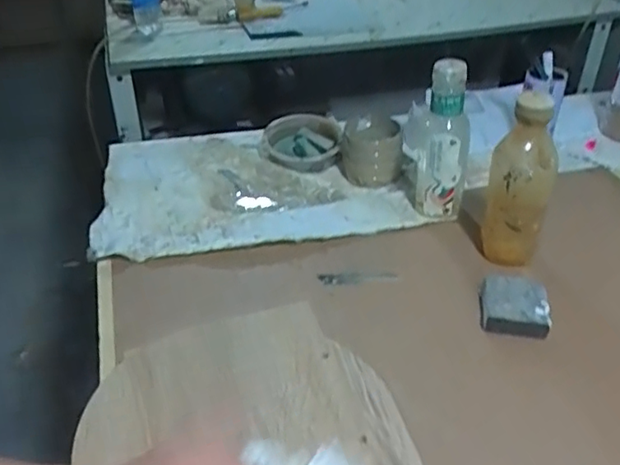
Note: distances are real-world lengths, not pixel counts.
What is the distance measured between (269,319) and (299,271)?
0.116 m

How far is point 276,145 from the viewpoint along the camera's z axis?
991mm

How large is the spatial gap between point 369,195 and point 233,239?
0.224 metres

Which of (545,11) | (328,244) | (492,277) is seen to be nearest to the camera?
(492,277)

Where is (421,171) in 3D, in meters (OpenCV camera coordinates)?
(0.147, -0.081, 0.791)

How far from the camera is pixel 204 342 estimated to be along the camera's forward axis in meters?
0.581

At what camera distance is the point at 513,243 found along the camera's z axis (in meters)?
0.712

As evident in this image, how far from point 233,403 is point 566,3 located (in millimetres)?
1547

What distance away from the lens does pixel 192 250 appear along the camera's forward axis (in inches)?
29.23

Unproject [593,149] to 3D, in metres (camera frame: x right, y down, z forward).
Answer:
(0.481, -0.142, 1.018)

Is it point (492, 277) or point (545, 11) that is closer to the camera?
point (492, 277)

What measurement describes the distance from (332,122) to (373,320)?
45.1 cm

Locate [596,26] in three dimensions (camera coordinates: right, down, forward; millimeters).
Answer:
(767, -551, 1605)

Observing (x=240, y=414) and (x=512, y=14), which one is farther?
(x=512, y=14)

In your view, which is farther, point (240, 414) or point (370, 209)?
point (370, 209)

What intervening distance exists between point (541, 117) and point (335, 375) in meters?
0.343

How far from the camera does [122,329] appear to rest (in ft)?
2.043

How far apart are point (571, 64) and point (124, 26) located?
1.178m

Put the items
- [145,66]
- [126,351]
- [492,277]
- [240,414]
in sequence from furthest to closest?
[145,66], [492,277], [126,351], [240,414]

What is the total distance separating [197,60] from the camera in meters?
1.274

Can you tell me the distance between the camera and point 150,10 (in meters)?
1.336

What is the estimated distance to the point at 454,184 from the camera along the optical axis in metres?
0.780

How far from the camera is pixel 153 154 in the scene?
96.7 centimetres
